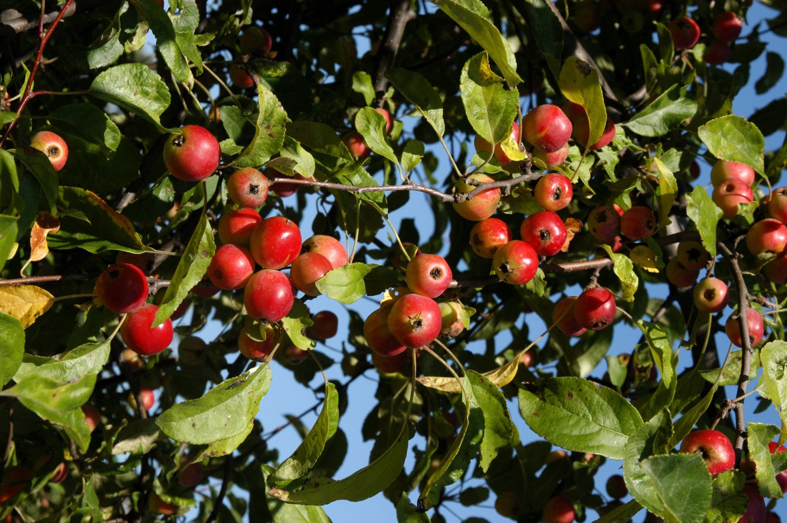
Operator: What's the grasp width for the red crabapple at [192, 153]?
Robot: Close to 30 millimeters.
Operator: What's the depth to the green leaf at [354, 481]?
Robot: The depth is 464 millimeters.
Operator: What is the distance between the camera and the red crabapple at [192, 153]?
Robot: It's 451 millimeters away.
